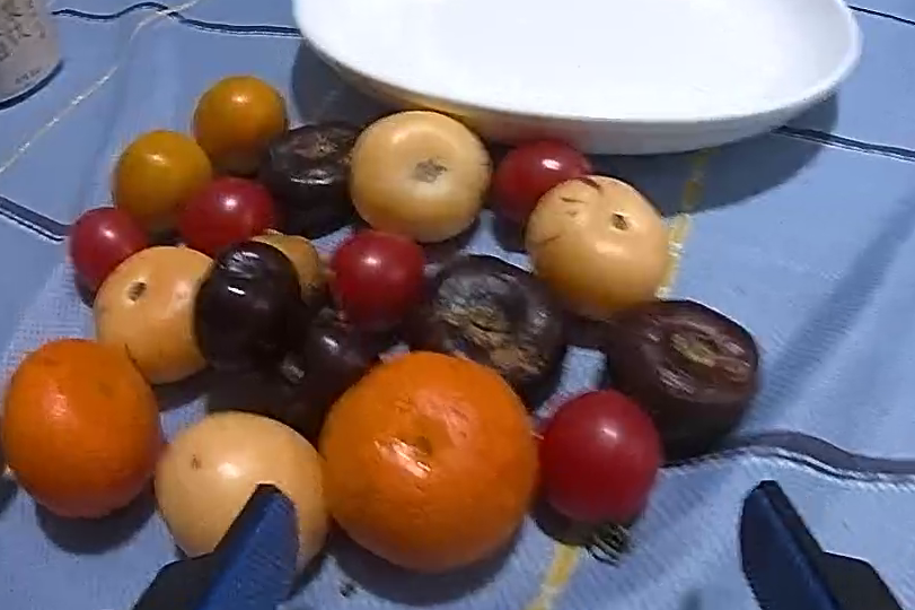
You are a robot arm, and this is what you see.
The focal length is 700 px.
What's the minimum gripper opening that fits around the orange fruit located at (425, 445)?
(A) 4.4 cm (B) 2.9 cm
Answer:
(A)
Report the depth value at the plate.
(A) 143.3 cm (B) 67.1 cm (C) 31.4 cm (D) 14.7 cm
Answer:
(C)
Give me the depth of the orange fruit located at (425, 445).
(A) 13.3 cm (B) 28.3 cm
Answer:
(A)
